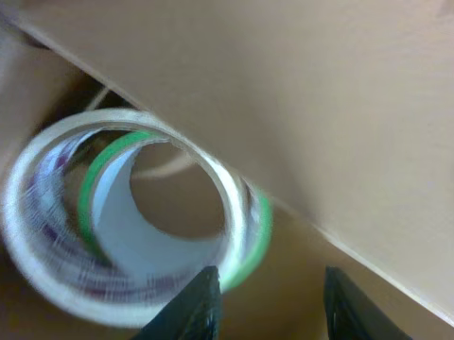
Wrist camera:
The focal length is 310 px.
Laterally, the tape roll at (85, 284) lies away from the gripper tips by 87 mm to the left.
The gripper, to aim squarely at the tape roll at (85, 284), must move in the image down.
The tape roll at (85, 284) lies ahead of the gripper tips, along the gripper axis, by 33 mm.
